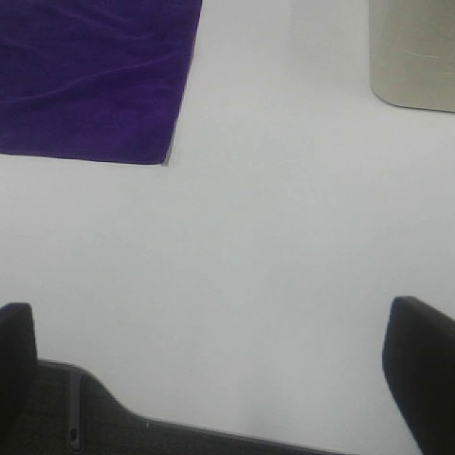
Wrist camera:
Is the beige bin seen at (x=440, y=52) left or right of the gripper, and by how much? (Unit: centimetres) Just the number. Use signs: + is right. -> 20.6
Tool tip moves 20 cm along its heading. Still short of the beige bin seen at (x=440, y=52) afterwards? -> Yes.
